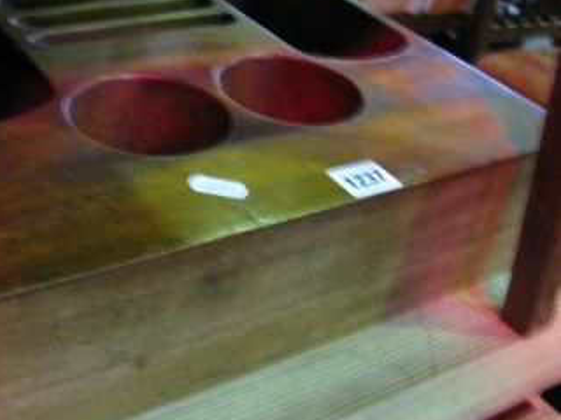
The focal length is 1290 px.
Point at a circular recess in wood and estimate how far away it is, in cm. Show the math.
Location: (149, 114)
Edges: (65, 107), (230, 123)
Apparent size = √((230 − 65)² + (123 − 107)²) = 166 px
Actual size ≈ 9.4 cm
Depth = focal length × actual size / apparent size = 1290 × 9.4 / 166 = 73.0 cm
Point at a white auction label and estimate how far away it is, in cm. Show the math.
Location: (363, 179)
Edges: (325, 172), (402, 186)
Apparent size = √((402 − 325)² + (186 − 172)²) = 78 px
Actual size ≈ 3.9 cm
Depth = focal length × actual size / apparent size = 1290 × 3.9 / 78 = 64.5 cm
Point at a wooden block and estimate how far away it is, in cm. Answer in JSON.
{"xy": [169, 198], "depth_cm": 61.8}
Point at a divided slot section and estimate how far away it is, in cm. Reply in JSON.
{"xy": [93, 0], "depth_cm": 80.4}
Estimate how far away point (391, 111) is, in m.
0.711
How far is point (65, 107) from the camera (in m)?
0.686
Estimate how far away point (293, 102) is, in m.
0.770
